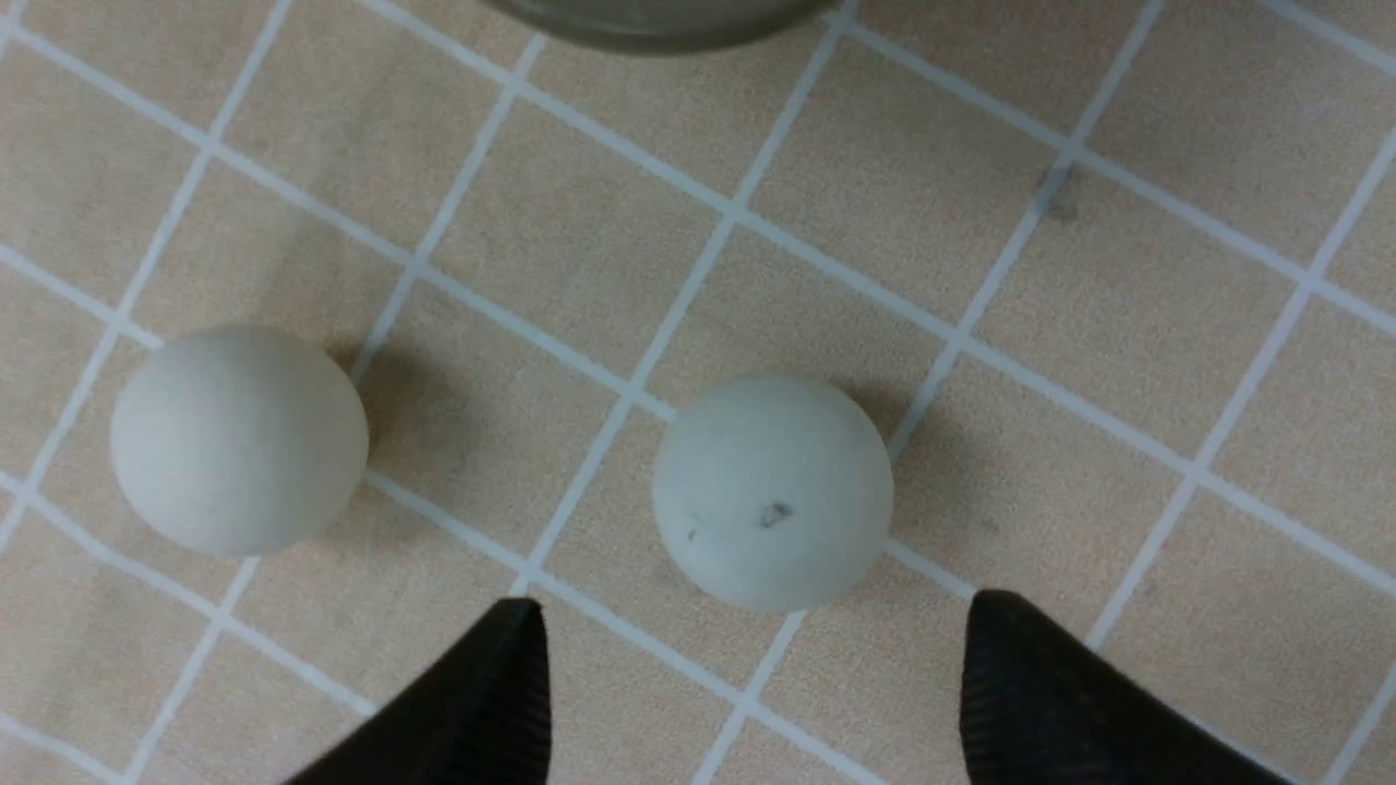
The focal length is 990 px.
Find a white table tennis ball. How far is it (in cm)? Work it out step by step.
Location: (240, 426)
Endpoints: (239, 325), (239, 555)
Apparent size = 555 - 325 = 230 px
Actual size ≈ 3.8 cm
Distance from the camera = focal length · actual size / apparent size = 990 · 3.8 / 230 = 16.4 cm
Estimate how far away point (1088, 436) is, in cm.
18.0
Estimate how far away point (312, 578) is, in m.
0.192
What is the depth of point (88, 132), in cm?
19.4
